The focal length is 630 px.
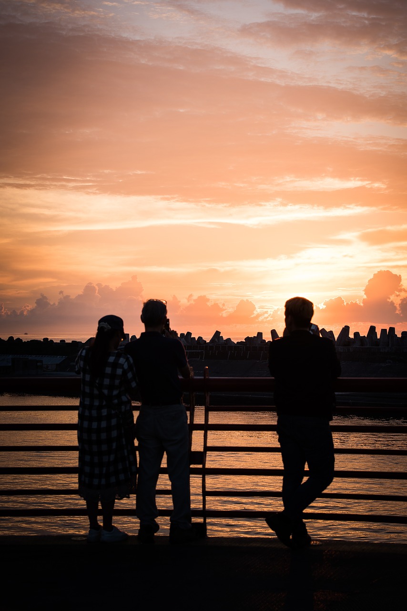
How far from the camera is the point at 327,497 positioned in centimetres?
511

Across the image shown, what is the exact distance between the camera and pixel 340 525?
40.7ft

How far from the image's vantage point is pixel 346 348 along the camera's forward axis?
193 ft

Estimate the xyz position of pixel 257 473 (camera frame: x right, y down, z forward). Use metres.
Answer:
(0.47, 1.46, 5.49)

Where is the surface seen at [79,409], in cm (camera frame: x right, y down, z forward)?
(-98, 82, 502)

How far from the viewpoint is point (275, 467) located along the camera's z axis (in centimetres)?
1841

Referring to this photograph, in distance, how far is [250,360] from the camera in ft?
203

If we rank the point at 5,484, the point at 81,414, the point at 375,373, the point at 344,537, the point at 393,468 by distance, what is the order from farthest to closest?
the point at 375,373 > the point at 393,468 > the point at 5,484 > the point at 344,537 > the point at 81,414

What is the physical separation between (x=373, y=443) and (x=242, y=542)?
21995 mm

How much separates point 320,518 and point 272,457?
54.9 feet

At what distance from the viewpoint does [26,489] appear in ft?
17.5

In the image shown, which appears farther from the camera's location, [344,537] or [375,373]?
[375,373]

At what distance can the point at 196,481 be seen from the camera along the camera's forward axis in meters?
16.6

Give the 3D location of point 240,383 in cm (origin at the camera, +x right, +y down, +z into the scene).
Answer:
(32, 66, 539)

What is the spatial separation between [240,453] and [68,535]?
62.5 feet

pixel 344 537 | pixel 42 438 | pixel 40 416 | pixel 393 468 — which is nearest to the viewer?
pixel 344 537

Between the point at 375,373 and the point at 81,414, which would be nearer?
the point at 81,414

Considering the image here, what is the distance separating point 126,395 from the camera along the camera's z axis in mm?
4961

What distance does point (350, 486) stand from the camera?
1641 cm

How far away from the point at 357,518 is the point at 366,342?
59067mm

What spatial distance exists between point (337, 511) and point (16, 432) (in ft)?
66.6

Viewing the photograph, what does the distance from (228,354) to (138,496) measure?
64317 millimetres

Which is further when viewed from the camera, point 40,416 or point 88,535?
point 40,416
